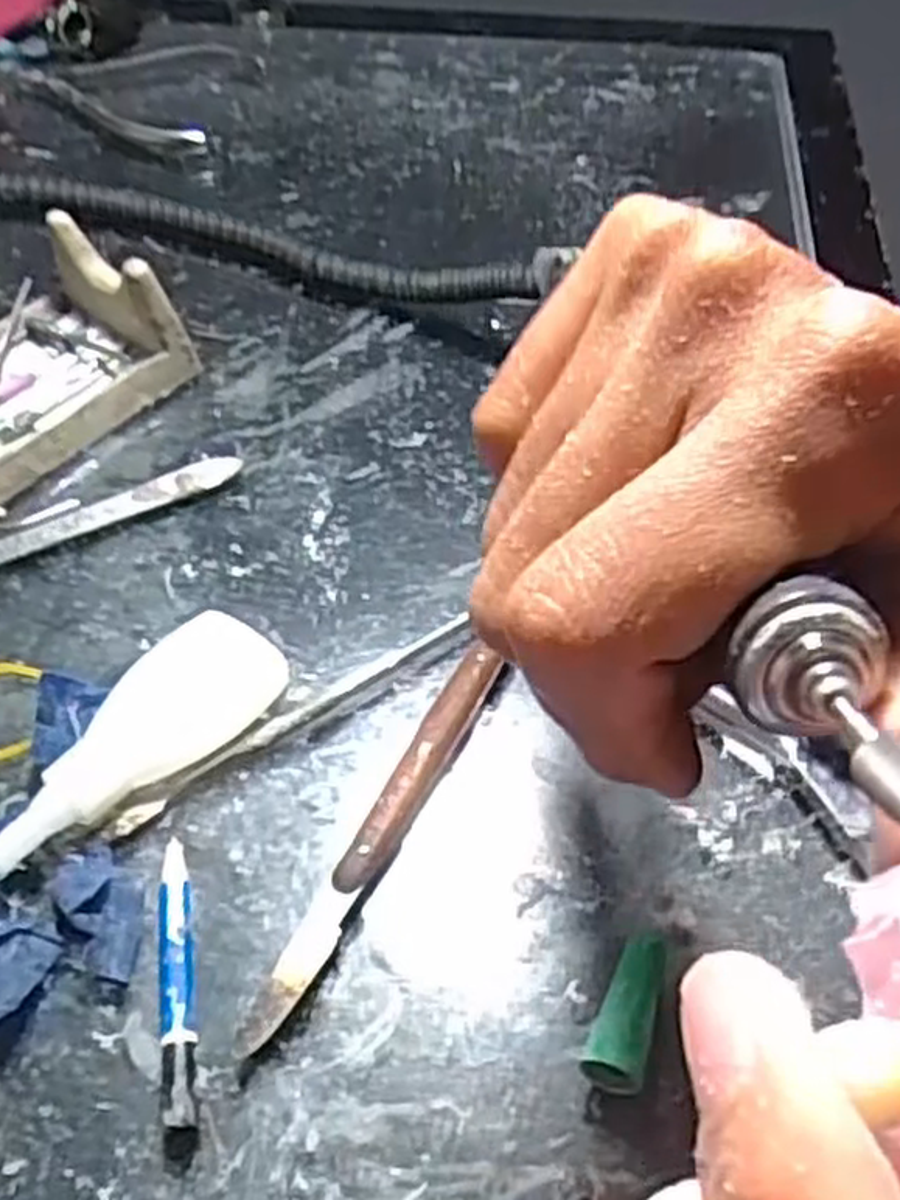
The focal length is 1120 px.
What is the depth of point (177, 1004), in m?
0.246
